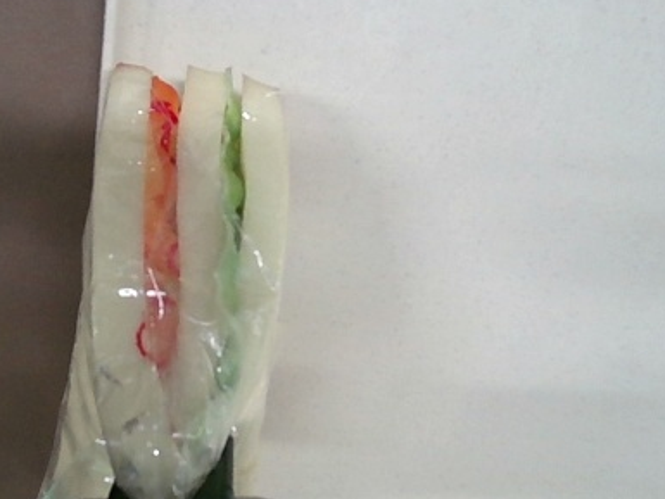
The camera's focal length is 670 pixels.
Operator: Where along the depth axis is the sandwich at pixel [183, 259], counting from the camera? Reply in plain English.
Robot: The z-distance from the camera to the sandwich at pixel [183, 259] is 15.0 cm.
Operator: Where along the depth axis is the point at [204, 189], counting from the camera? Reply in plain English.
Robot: The z-distance from the camera to the point at [204, 189] is 15.5 cm.
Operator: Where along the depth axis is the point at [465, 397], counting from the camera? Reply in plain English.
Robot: The z-distance from the camera to the point at [465, 397] is 25.5 cm.
